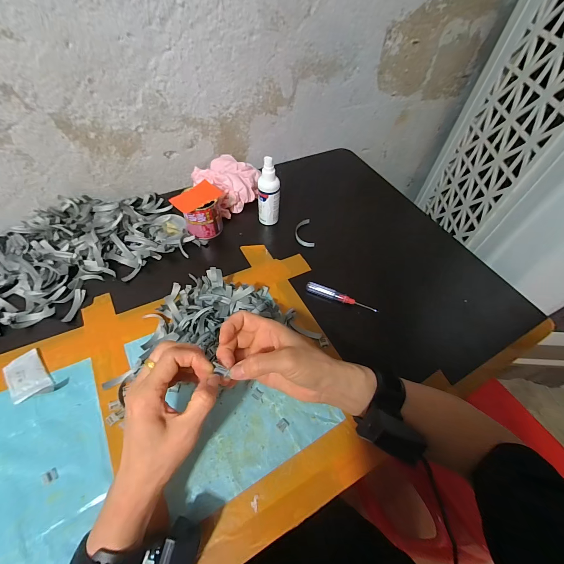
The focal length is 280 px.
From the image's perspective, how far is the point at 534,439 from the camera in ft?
2.024

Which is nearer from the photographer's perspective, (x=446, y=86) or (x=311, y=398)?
(x=311, y=398)

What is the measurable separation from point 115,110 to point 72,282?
0.284 metres

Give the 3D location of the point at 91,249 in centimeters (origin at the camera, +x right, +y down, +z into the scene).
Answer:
(-31.4, -5.3, 47.0)

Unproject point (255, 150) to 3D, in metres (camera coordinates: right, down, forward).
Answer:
(-0.057, -0.294, 0.630)

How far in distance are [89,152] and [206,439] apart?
49.6 centimetres

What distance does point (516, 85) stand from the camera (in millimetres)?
569

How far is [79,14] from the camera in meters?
0.371

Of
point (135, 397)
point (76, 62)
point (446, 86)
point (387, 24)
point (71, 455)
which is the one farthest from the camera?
point (446, 86)

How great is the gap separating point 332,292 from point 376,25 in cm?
54.5

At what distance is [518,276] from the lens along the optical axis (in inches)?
22.52

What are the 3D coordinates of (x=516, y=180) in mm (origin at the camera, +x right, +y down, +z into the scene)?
(468, -202, 550)

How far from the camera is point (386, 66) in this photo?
635mm

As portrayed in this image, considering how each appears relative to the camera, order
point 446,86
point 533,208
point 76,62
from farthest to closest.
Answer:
point 446,86 → point 533,208 → point 76,62

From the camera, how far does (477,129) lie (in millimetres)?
676

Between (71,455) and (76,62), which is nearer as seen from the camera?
(71,455)

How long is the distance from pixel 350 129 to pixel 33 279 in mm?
736

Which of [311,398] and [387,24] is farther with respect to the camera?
[387,24]

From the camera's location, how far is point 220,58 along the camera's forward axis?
47.7 cm

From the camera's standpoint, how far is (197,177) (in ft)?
1.807

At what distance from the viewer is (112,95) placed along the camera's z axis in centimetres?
44.7

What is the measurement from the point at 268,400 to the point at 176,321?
0.571 ft

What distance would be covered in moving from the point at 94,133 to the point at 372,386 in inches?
22.39
